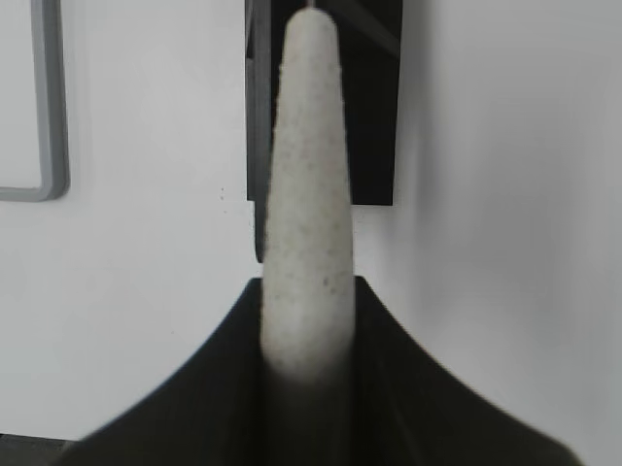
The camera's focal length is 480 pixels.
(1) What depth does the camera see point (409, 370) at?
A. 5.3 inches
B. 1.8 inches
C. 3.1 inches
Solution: C.
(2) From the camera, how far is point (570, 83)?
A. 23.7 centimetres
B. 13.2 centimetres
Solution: A.
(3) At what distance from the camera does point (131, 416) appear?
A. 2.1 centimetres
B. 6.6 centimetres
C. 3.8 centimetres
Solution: B.
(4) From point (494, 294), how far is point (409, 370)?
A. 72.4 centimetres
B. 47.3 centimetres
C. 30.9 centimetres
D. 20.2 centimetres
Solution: D.
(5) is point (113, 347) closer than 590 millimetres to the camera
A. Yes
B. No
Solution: A.
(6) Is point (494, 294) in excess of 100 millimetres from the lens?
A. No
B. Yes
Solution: B.
